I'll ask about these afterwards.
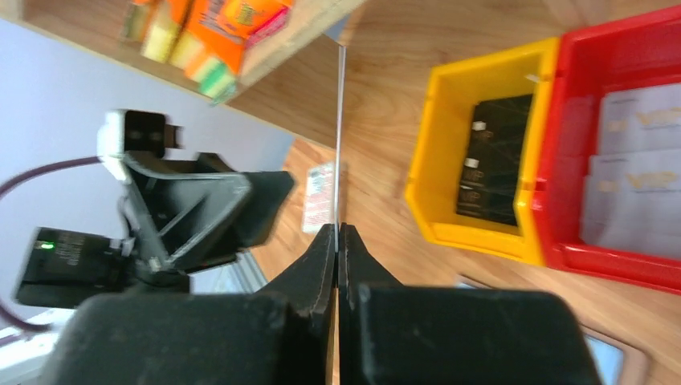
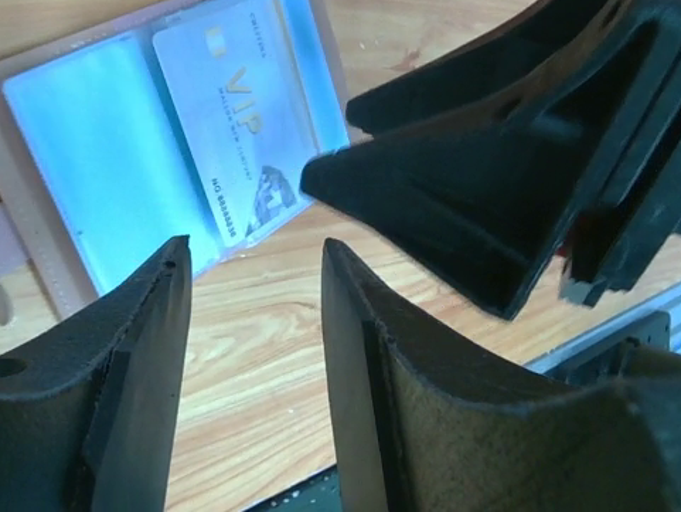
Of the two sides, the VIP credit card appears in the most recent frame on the left.
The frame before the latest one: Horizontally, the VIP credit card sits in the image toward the right.
